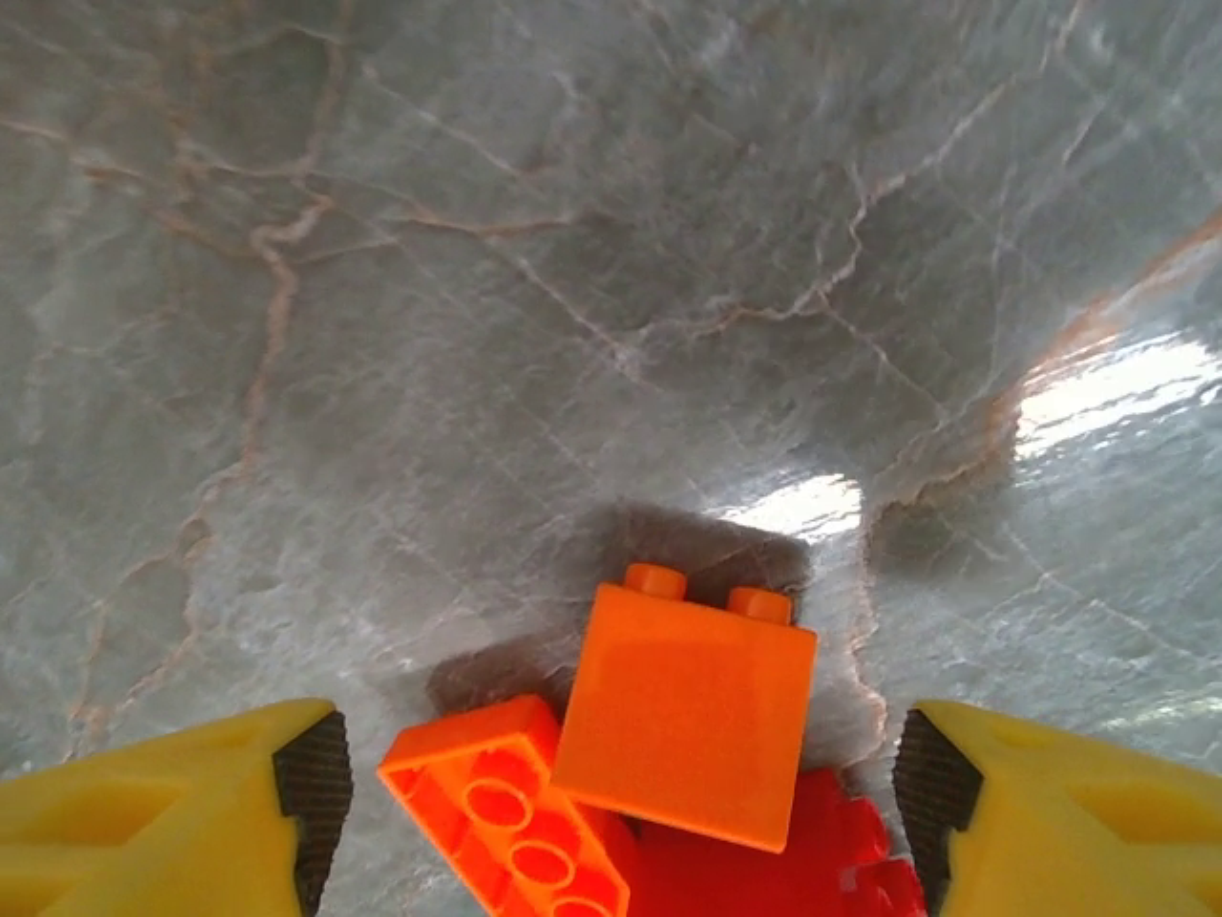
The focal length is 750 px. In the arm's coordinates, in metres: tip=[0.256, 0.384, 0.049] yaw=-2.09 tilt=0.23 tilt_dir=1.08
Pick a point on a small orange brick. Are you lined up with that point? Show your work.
Small orange brick: at (688, 717)
Going straight down, the gripper lands at: (634, 690)
Gap right in the picture: about 0.007 m
Gap up in the picture: about -0.003 m
Picture right, in the arm's axes = (cos(yaw), sin(yaw)) = (cos(-2.09), sin(-2.09)) = (-0.496, -0.868)
Picture up, in the arm's axes = (-sin(yaw), cos(yaw)) = (0.868, -0.496)
Move = gap right * picture right + gap up * picture up = 0.007 * (-0.496, -0.868) + (-0.003) * (0.868, -0.496) = (-0.006, -0.005) m
New position = tip + move = (0.256, 0.384) + (-0.006, -0.005) = (0.250, 0.379) m
Distance to move = sqrt((-0.006)^2 + (-0.005)^2) = 0.008 m
Lined up (within 0.02 m)? 0.008 < 0.02, so yes
